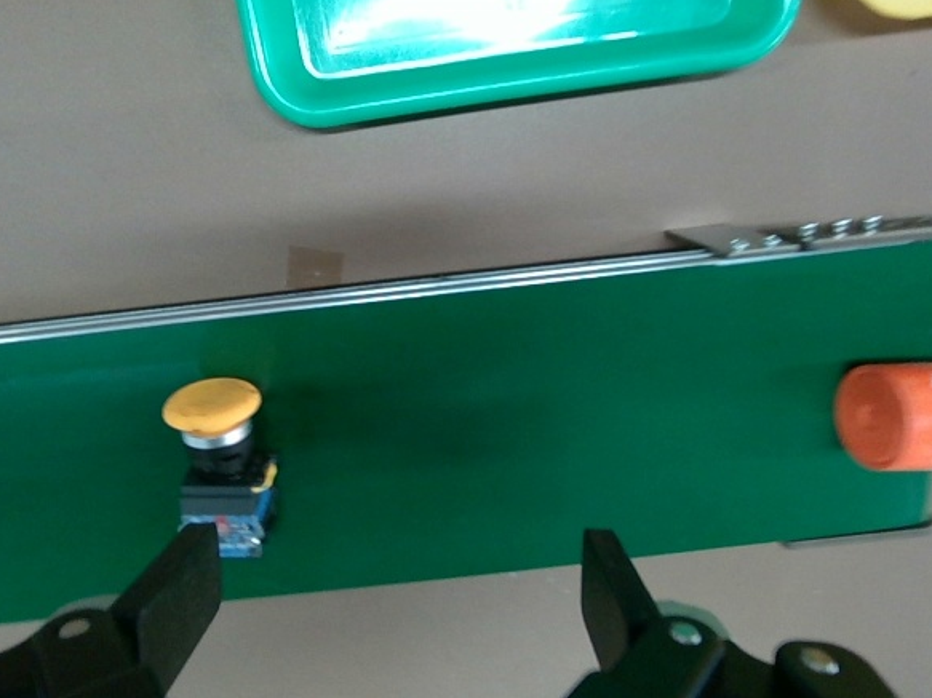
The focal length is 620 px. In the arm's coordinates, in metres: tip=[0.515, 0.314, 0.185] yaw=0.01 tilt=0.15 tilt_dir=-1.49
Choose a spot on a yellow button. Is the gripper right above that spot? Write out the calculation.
Yellow button: pixel (210, 408)
Spot straight below the gripper: (417, 380)
Offset right in the picture ≈ -0.087 m
Offset up in the picture ≈ -0.003 m
Picture right, in the arm's axes = (cos(yaw), sin(yaw)) = (cos(0.01), sin(0.01)) = (1.000, 0.010)
Picture up, in the arm's axes = (-sin(yaw), cos(yaw)) = (-0.010, 1.000)
Move = offset right × picture right + offset up × picture up = -0.087 × (1.000, 0.010) + (-0.003) × (-0.010, 1.000) = (-0.087, -0.004) m
Goal = tip + move = (0.515, 0.314) + (-0.087, -0.004) = (0.428, 0.310) m
Length of the move = √((-0.087)² + (-0.004)²) = 0.087 m
Lined up (within 0.02 m)? 0.087 ≥ 0.02, so no
